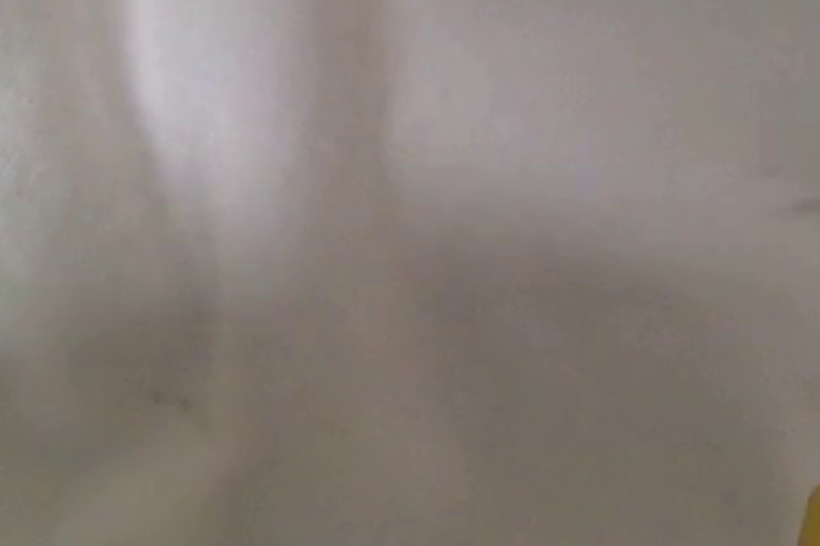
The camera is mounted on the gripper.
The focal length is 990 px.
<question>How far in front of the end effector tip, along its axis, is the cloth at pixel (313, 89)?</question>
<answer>approximately 2.8 centimeters</answer>
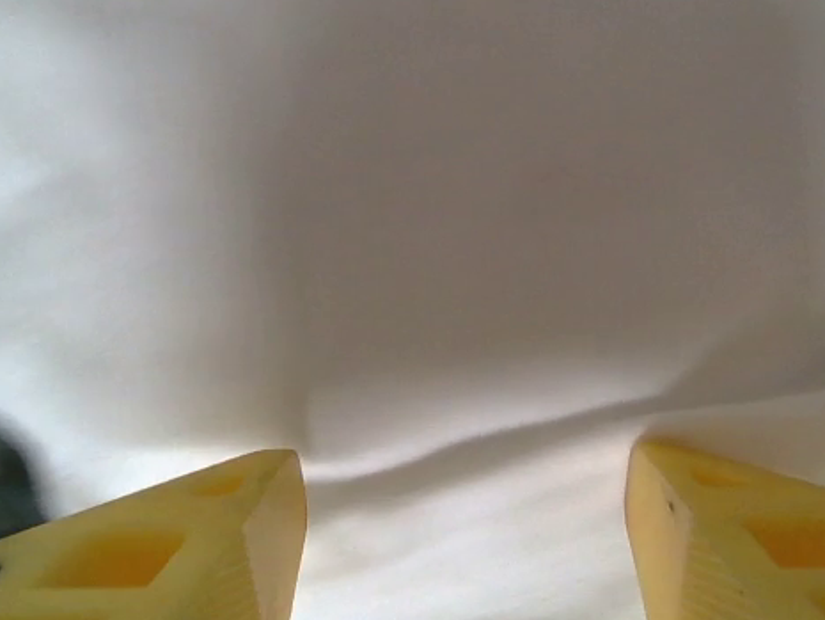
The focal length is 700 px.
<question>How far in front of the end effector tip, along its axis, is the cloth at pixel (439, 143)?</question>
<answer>approximately 1.0 centimeters</answer>
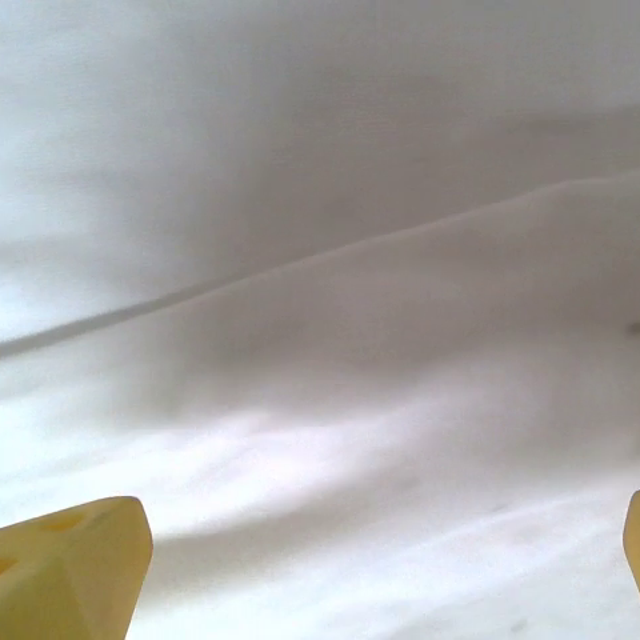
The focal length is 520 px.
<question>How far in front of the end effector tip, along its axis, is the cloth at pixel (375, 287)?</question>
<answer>approximately 3.2 centimeters</answer>
